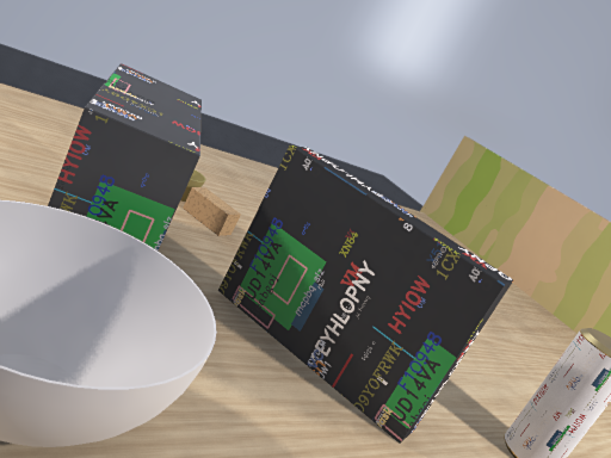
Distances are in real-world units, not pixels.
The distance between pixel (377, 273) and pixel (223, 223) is 253 millimetres.
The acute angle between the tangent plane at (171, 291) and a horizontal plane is 81°.
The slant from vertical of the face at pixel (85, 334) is 48°.
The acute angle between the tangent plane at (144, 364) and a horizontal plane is 50°.
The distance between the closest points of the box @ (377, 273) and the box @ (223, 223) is 108 millimetres.
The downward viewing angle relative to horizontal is 17°.
